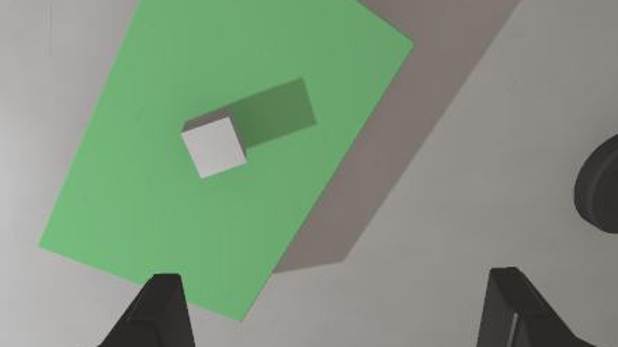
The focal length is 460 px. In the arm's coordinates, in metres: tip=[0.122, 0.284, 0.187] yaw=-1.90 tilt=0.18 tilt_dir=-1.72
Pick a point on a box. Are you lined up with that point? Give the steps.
Box: pixel (283, 111)
Going straight down, the gripper lands at: (275, 130)
Offset right in the image ≈ 0.005 m
Offset up in the image ≈ 0.010 m
Image right, in the arm's axes = (cos(yaw), sin(yaw)) = (cos(-1.90), sin(-1.90)) = (-0.323, -0.946)
Image up, in the arm's axes = (-sin(yaw), cos(yaw)) = (0.946, -0.323)
Move = offset right × image right + offset up × image up = 0.005 × (-0.323, -0.946) + 0.010 × (0.946, -0.323) = (0.008, -0.008) m
New position = tip + move = (0.122, 0.284) + (0.008, -0.008) = (0.130, 0.276) m
Length of the move = √(0.008² + (-0.008)²) = 0.011 m
Lined up (within 0.02 m)? 0.011 < 0.02, so yes
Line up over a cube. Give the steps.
Cube: pixel (214, 142)
Going straight down, the gripper lands at: (275, 130)
Offset right in the image ≈ -0.035 m
Offset up in the image ≈ 0.002 m
Image right, in the arm's axes = (cos(yaw), sin(yaw)) = (cos(-1.90), sin(-1.90)) = (-0.323, -0.946)
Image up, in the arm's axes = (-sin(yaw), cos(yaw)) = (0.946, -0.323)
Move = offset right × image right + offset up × image up = -0.035 × (-0.323, -0.946) + 0.002 × (0.946, -0.323) = (0.013, 0.032) m
New position = tip + move = (0.122, 0.284) + (0.013, 0.032) = (0.135, 0.316) m
Length of the move = √(0.013² + 0.032²) = 0.035 m
Already lined up (within 0.02 m)? 0.035 ≥ 0.02, so no
